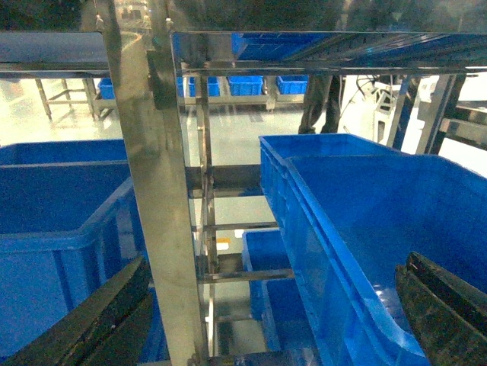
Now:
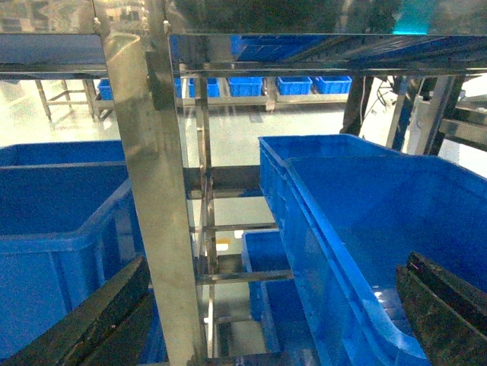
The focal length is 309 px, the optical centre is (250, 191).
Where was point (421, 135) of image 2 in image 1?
[422, 134]
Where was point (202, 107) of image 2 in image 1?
[202, 107]
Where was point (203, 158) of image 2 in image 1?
[204, 157]
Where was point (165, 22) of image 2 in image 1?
[167, 20]
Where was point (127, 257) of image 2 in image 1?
[128, 256]
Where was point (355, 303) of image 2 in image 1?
[357, 302]
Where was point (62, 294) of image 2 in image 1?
[63, 293]
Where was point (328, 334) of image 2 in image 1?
[329, 333]
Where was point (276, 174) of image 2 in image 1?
[277, 173]
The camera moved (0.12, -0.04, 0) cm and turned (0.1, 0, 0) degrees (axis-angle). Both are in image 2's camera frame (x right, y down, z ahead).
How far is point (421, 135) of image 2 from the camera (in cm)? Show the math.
Match in image 1: (422, 134)
Lens distortion: small
With the camera's turn undone = (422, 134) rotated by (-0.1, 0, 0) degrees = (422, 135)
Disparity in x = 422 - 421 = 1 px, too small to triangulate
Depth: about 102.2 cm
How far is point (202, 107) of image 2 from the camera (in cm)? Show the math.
Match in image 1: (202, 107)
Lens distortion: small
With the camera's turn undone = (202, 107) rotated by (-0.1, 0, 0) degrees = (202, 108)
Disparity in y = 108 - 107 = 1 px, too small to triangulate
Depth: about 93.1 cm
